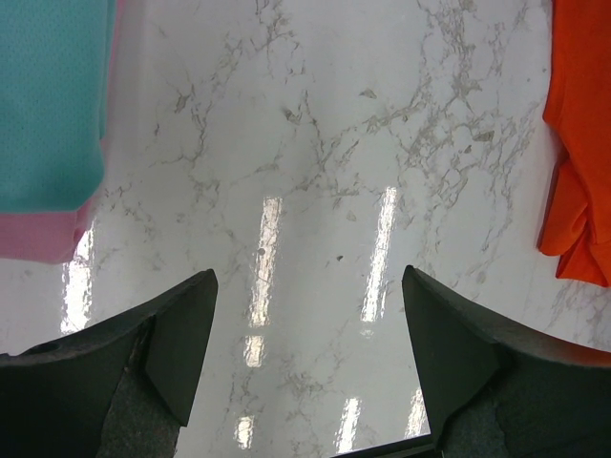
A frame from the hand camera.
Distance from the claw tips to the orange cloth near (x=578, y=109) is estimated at 34.6 cm.
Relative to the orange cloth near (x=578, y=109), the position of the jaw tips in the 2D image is lower.
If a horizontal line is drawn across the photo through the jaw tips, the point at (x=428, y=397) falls below it.
